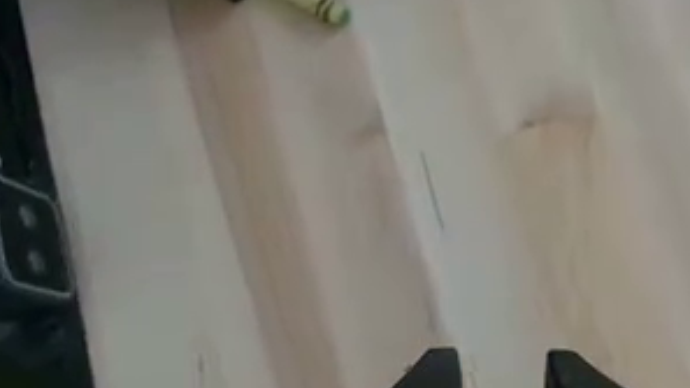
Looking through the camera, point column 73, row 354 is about 31.3 cm away.
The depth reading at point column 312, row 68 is 34.0 cm.
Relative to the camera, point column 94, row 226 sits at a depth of 33.0 cm.
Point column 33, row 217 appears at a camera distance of 30.2 cm.
